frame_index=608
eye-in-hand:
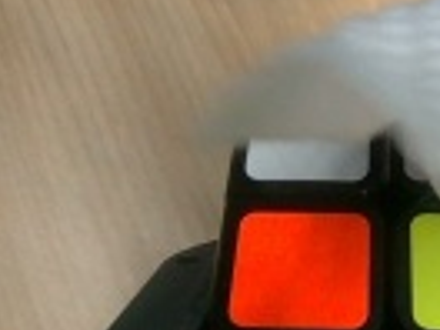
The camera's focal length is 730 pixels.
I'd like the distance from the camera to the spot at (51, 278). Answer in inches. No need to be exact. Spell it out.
Seven inches
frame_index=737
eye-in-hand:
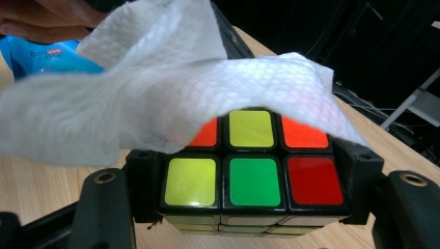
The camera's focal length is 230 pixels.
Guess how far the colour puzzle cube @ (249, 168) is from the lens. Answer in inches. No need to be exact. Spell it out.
Three inches
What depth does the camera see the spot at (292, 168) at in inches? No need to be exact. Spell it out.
Three inches
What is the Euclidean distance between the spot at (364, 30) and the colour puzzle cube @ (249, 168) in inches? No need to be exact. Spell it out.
Eighty-three inches
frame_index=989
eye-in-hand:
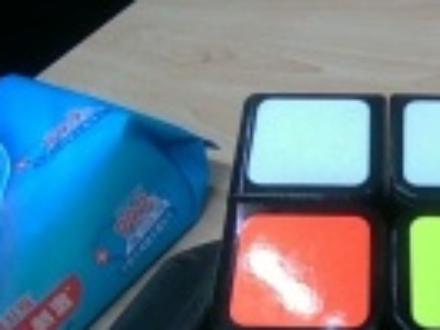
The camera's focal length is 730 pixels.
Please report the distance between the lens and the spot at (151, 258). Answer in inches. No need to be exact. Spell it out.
Thirteen inches
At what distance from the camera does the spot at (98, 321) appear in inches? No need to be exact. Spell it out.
Twelve inches
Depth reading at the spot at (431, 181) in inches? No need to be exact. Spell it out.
Four inches
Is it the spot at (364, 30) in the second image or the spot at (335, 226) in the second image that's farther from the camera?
The spot at (364, 30) in the second image
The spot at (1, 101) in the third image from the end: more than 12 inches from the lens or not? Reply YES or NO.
NO
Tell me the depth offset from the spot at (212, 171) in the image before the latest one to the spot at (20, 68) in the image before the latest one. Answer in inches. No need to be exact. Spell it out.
Six inches
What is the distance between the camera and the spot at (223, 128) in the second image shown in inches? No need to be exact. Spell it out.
Three inches
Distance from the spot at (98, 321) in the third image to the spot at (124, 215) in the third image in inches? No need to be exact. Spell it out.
Two inches
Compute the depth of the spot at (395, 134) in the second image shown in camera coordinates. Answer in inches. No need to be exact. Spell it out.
Sixty-six inches
